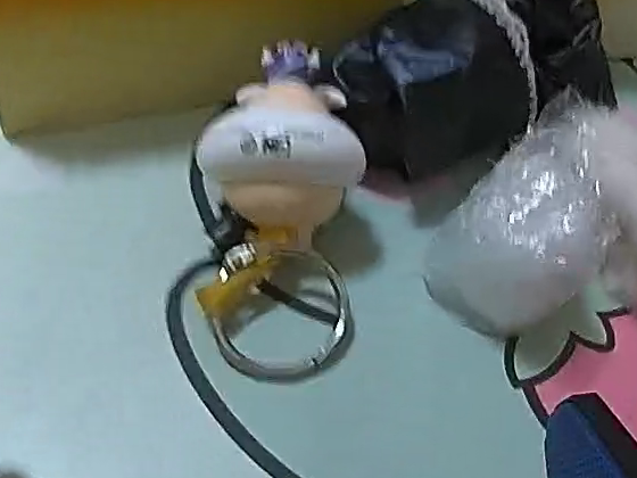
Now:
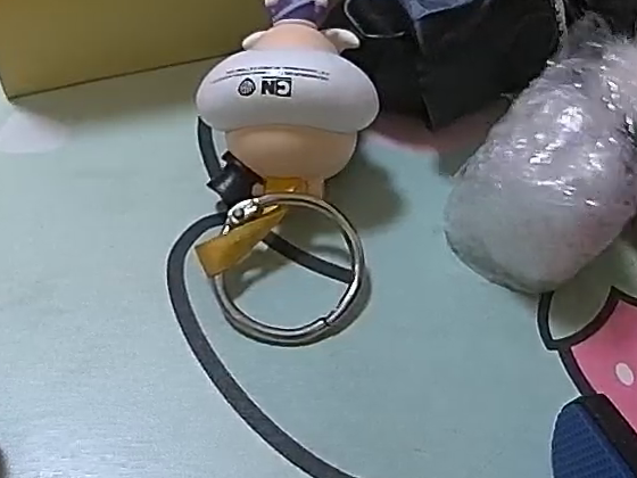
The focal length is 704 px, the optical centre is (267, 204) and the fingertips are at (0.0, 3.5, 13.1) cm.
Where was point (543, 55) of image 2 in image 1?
[516, 119]
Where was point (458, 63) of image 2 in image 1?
[437, 123]
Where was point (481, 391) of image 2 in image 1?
[455, 424]
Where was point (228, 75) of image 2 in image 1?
[230, 132]
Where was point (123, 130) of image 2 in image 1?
[117, 172]
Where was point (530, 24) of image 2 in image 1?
[503, 90]
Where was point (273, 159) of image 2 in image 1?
[268, 211]
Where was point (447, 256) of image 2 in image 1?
[423, 300]
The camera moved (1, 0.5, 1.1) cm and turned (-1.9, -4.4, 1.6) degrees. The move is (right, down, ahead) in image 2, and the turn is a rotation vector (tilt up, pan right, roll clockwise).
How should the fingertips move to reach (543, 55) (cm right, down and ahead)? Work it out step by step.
Same point in image 1: (516, 119)
Lens distortion: too large to triangulate
Depth ~ 14.2 cm
Right of the camera ~ 6.0 cm
Down from the camera ~ -3.2 cm
From the fingertips = (right, down, depth) - fingertips = (6.0, -3.2, 14.2) - (0.0, 3.5, 13.1) = (6.0, -6.7, 1.1) cm
Would closing now pinch that exact spot? no
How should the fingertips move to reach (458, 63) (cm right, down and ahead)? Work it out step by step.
Same point in image 1: (437, 123)
Lens distortion: too large to triangulate
Depth ~ 14.2 cm
Right of the camera ~ 4.0 cm
Down from the camera ~ -3.0 cm
From the fingertips = (right, down, depth) - fingertips = (4.0, -3.0, 14.2) - (0.0, 3.5, 13.1) = (4.0, -6.5, 1.1) cm
Would closing now pinch that exact spot? no
